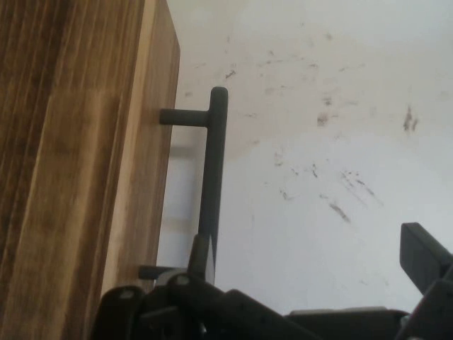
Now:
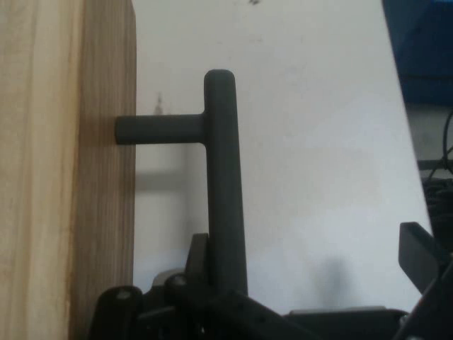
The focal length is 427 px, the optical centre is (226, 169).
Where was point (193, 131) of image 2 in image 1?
moved
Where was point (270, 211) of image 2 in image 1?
out of view
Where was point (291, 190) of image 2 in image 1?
out of view
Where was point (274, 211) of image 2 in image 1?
out of view
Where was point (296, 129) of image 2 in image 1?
out of view
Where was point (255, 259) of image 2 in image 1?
out of view
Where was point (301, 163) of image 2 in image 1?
out of view
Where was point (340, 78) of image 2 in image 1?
out of view
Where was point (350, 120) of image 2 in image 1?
out of view
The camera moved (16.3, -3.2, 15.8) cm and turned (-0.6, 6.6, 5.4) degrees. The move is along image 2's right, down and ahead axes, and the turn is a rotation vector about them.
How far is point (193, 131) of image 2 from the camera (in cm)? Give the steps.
Match in image 1: it moved, so can't triangulate
Depth by eye ≈ 18.3 cm
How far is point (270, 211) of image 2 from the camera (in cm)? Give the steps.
Match in image 1: out of view, so can't triangulate
Depth by eye ≈ 25.3 cm
